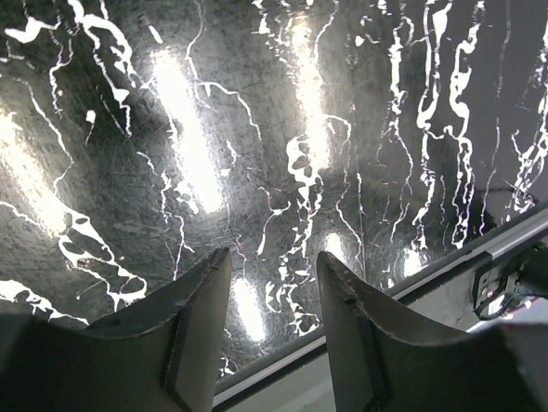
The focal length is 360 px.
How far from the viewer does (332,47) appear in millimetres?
257

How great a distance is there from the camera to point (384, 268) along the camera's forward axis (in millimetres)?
379

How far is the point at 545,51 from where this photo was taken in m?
0.358

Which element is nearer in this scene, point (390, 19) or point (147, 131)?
point (147, 131)

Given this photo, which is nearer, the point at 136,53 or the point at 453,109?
the point at 136,53

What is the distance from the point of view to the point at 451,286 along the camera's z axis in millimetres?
450

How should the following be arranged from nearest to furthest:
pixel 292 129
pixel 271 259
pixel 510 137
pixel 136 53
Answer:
pixel 136 53 < pixel 292 129 < pixel 271 259 < pixel 510 137

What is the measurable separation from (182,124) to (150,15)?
6.3 cm

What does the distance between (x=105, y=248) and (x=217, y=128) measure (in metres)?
0.109

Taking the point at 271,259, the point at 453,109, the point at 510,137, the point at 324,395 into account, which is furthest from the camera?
the point at 324,395

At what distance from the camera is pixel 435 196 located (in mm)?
370

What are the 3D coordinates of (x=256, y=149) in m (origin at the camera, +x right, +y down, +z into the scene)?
(-0.012, -0.041, 0.261)

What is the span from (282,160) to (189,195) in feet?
0.244

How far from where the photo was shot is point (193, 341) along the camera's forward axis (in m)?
0.093

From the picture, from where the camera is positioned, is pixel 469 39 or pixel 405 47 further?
pixel 469 39

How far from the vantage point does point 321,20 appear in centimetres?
24.5

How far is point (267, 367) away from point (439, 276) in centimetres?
23.9

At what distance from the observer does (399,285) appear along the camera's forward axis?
1.328 ft

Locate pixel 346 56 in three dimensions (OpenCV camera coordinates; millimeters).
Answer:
(53, -109, 264)

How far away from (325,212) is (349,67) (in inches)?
4.64

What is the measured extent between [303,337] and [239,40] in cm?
27.9

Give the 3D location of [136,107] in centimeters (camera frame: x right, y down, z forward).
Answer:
(-8.2, -5.9, 21.6)

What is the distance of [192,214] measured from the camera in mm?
259
